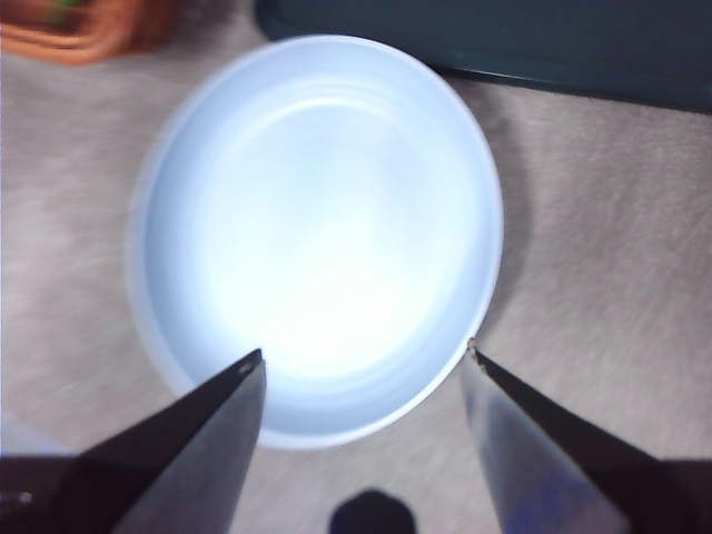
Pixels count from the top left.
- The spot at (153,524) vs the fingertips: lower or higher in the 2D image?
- The spot at (153,524) is lower in the 2D image.
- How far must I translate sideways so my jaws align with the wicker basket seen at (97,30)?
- 13.6 cm left, approximately.
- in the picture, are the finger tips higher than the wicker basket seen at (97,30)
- No.
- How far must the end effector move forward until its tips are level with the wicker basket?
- The wicker basket: 17.6 cm.
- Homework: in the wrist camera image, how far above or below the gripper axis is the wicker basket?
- 9.1 cm up relative to the gripper axis.
